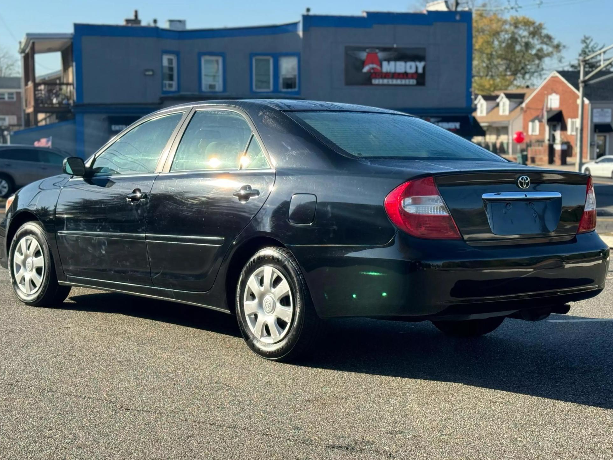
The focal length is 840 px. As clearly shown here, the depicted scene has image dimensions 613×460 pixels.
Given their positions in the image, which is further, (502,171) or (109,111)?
(109,111)

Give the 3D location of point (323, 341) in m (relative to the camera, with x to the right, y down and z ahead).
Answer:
(0.11, 0.76, 5.70)

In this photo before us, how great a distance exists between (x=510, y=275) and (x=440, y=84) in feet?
120

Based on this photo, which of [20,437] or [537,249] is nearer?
[20,437]

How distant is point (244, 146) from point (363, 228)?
1.27m

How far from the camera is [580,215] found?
497 centimetres

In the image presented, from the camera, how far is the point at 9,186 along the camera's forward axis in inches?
913

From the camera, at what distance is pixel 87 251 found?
6286 mm

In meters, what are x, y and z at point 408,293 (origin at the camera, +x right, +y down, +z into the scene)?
(0.54, 0.34, 4.44)

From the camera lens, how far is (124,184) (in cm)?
606

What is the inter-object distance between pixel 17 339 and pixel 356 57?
3492 centimetres

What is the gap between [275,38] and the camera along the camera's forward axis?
128 ft

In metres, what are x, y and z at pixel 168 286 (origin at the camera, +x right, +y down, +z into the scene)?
(-0.94, 0.39, 5.70)

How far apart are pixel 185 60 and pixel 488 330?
35.4 metres

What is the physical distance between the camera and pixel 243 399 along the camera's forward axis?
4.33 meters

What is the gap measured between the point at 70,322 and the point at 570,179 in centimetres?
373

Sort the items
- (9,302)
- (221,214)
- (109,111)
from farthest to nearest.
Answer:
(109,111)
(9,302)
(221,214)

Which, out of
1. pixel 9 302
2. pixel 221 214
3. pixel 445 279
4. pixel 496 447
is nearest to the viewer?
pixel 496 447

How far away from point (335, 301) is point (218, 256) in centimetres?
96

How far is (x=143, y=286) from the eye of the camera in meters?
5.89

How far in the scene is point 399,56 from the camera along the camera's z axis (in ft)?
129

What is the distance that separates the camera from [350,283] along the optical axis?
4.63 m

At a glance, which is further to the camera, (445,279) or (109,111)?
(109,111)
